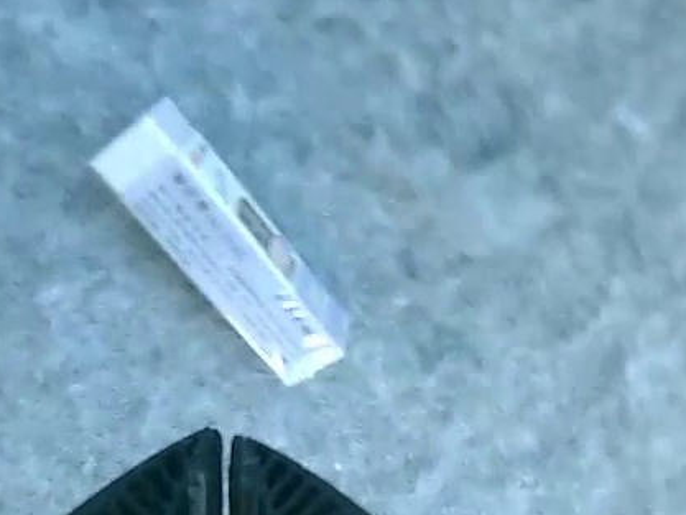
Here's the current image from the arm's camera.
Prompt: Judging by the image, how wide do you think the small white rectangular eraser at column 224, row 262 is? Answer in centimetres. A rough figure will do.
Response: Around 2 centimetres across.

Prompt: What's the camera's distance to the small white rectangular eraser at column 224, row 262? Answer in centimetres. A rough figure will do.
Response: Maybe 15 centimetres.

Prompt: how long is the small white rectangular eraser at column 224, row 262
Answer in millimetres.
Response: Maybe 62 millimetres.

